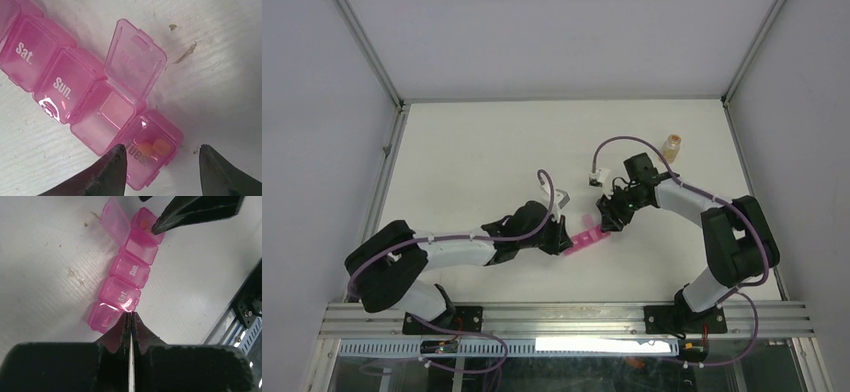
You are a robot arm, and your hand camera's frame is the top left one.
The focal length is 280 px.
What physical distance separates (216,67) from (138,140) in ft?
0.192

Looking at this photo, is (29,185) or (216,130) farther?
(29,185)

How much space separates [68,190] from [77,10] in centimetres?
12.2

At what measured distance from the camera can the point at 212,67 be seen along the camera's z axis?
15.0 cm

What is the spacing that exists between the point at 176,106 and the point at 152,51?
49 millimetres

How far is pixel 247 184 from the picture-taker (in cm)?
8.5

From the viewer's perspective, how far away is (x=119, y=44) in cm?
13.0

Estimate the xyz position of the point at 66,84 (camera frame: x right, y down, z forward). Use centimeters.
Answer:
(-3.5, -0.7, 16.1)

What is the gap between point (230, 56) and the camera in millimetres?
145

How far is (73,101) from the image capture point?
0.161m

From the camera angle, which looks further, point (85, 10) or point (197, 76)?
point (85, 10)

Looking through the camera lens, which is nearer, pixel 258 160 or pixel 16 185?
pixel 258 160

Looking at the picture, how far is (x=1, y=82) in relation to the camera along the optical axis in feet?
0.687

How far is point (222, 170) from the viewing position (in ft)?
0.323

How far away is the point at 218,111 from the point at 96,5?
0.309 feet

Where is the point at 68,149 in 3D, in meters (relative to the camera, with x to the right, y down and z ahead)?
(-0.042, 0.036, 0.196)

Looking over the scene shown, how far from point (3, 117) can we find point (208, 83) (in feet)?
0.493

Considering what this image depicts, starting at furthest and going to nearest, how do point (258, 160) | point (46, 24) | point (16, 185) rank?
point (16, 185)
point (46, 24)
point (258, 160)

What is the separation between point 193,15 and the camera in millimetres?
150

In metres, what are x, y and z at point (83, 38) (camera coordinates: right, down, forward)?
(-0.029, -0.036, 0.179)

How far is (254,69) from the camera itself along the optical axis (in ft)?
0.463

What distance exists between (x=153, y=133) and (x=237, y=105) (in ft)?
0.159

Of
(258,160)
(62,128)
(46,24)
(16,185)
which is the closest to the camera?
(258,160)
